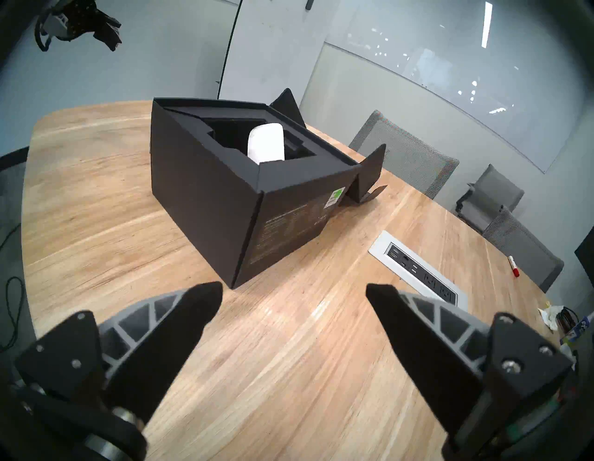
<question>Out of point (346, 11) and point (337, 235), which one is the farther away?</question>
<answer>point (346, 11)</answer>
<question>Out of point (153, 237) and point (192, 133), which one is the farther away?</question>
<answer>point (153, 237)</answer>
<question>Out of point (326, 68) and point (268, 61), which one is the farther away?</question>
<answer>point (326, 68)</answer>
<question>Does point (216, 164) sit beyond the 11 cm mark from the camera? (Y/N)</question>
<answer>Y</answer>
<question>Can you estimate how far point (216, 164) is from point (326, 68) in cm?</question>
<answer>284.3 cm</answer>
